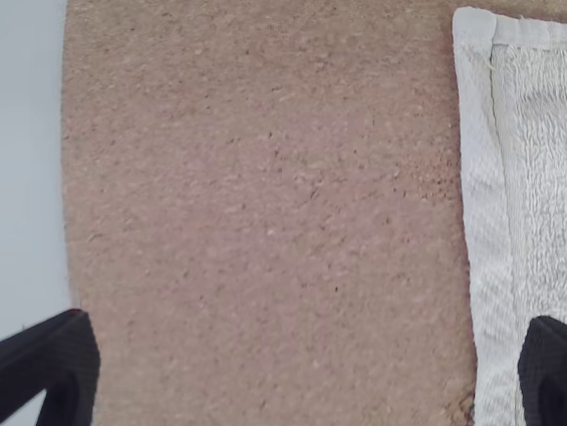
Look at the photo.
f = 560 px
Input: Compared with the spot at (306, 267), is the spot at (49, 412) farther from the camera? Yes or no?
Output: No.
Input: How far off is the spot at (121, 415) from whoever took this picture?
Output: 16.0 cm.
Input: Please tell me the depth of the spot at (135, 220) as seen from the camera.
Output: 16.2 cm.
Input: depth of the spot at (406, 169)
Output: 15.6 cm.
